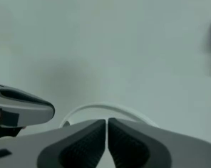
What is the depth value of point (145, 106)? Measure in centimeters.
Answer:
Roughly 48.0 centimeters from the viewpoint.
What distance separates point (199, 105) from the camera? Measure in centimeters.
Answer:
That's 38.1 centimeters.
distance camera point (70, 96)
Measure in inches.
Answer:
I'd estimate 25.7 inches.
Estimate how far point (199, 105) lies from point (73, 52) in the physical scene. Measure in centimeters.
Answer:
It's about 67.4 centimeters.
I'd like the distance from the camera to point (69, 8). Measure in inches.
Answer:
Maybe 20.4 inches.
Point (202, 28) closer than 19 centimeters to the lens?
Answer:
no
